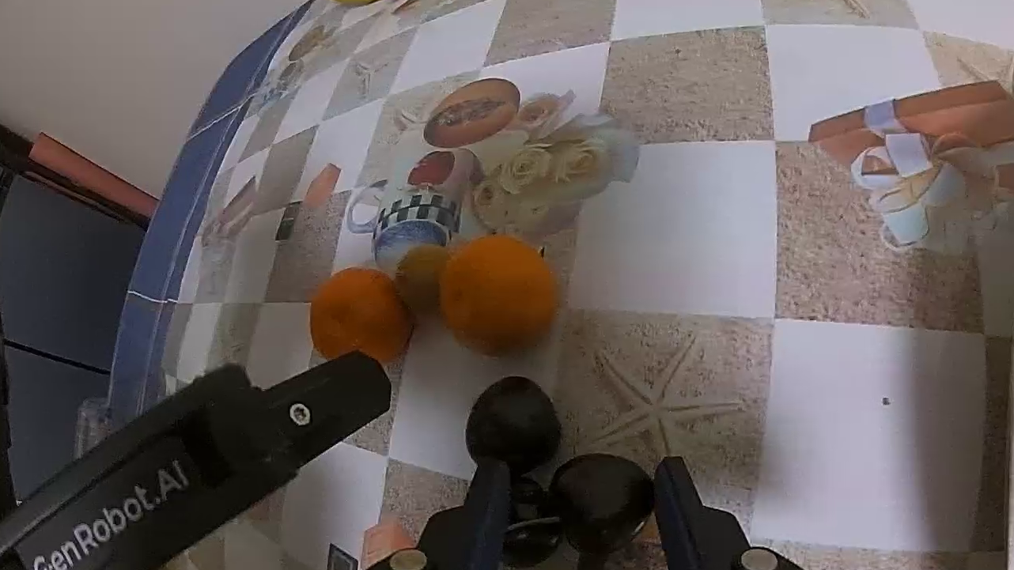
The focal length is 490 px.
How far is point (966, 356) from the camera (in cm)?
10.3
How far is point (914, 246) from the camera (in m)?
0.115
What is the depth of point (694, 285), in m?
0.141
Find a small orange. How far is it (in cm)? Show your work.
Location: (497, 290)
Edges: (483, 237), (512, 351)
Apparent size = sqrt((512 - 483)^2 + (351 - 237)^2) = 118 px
Actual size: about 3.5 cm
Depth = focal length * actual size / apparent size = 490 * 3.5 / 118 = 14.5 cm
